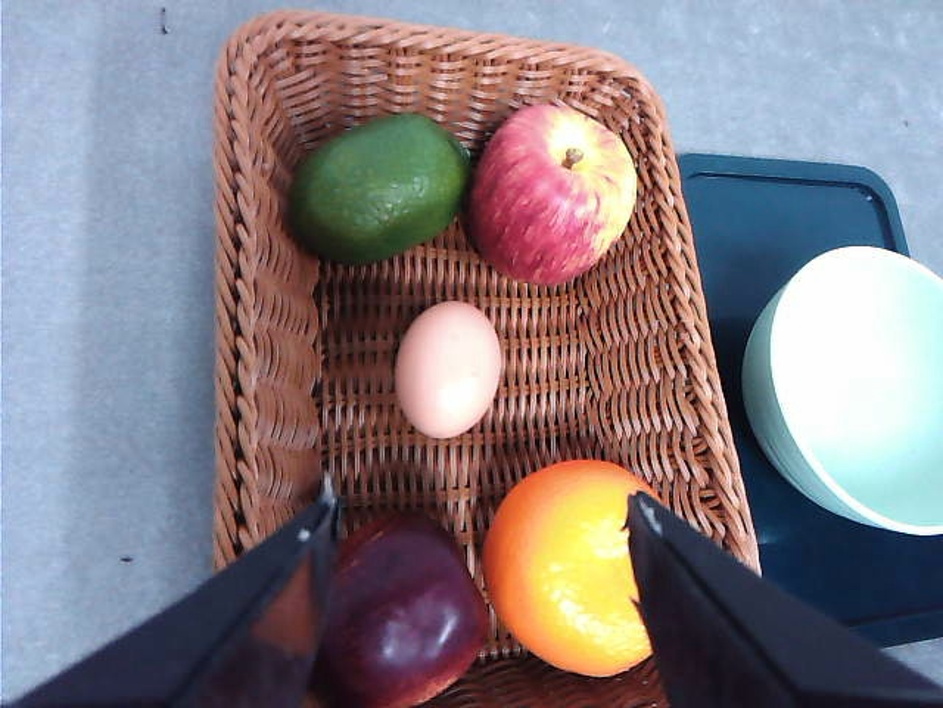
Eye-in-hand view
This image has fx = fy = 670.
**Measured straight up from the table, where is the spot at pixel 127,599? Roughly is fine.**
Approx. 0.00 meters.

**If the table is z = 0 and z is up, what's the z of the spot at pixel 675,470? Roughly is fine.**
Approx. 0.04 meters.

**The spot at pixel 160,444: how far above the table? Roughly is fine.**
Approx. 0.00 meters.

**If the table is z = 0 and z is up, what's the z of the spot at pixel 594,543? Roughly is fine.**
Approx. 0.07 meters.

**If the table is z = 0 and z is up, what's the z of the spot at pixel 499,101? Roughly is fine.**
Approx. 0.04 meters.

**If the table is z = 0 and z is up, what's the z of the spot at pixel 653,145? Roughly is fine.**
Approx. 0.06 meters.

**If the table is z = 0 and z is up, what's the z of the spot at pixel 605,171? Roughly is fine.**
Approx. 0.08 meters.

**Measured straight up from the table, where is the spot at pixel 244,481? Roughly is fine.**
Approx. 0.06 meters.

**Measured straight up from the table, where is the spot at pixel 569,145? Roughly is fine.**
Approx. 0.08 meters.

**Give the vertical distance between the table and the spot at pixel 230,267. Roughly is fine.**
Approx. 0.06 meters.

